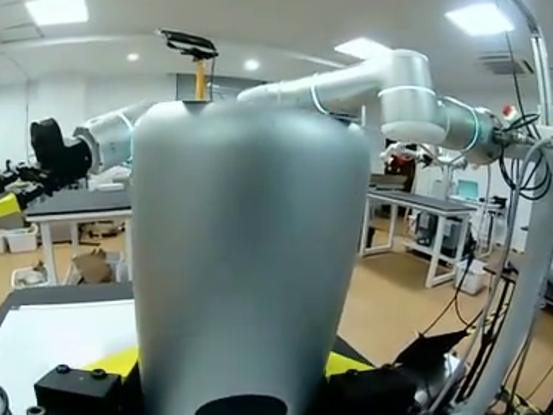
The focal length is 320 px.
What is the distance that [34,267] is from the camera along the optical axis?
5.986 feet

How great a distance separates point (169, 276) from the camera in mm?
61

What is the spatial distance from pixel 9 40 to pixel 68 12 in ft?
3.566

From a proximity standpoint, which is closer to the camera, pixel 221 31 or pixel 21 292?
pixel 21 292

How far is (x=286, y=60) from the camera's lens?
174.57 inches

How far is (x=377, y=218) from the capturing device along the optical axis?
566.2 centimetres

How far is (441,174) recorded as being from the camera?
540.1cm

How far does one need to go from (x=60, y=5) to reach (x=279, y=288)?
131.89 inches

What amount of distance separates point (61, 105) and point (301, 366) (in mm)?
5410

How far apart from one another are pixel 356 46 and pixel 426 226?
247.1 cm

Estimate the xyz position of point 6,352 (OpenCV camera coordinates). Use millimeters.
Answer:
(-442, 236, 334)

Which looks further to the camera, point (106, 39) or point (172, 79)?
point (172, 79)

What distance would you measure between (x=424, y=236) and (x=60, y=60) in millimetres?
5412

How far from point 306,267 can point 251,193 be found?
0.020m

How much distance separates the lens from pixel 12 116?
146.71 inches

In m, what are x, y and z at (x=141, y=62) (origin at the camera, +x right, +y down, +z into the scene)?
(-1.957, -2.264, 4.107)

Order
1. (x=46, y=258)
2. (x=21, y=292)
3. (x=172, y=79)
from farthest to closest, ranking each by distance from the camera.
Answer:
(x=172, y=79), (x=46, y=258), (x=21, y=292)

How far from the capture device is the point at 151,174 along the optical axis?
0.059 metres

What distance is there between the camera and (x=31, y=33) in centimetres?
234.5

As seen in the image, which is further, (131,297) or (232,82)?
(232,82)

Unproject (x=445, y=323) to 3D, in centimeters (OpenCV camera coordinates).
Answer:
(132.0, 83.5, 202.2)

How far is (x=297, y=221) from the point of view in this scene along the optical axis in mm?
61

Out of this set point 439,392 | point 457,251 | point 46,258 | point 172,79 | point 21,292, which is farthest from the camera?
point 172,79
